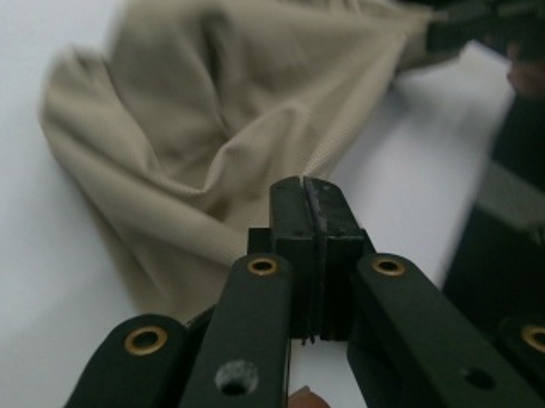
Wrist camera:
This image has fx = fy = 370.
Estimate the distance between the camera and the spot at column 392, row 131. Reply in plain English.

It's 307 millimeters away.

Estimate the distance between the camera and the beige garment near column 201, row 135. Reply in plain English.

It's 206 millimeters away.

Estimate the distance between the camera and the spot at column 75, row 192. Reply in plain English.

It's 185 millimeters away.

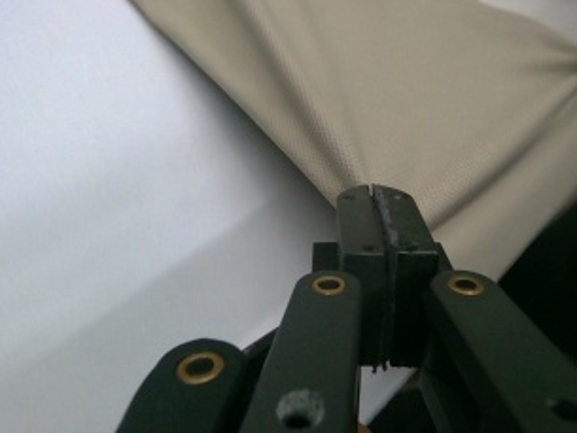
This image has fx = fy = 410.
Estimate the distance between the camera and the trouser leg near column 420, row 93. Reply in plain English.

It's 171 millimeters away.

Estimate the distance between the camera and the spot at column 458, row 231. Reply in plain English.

It's 136 millimeters away.

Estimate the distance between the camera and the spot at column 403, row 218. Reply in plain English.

It's 91 millimeters away.

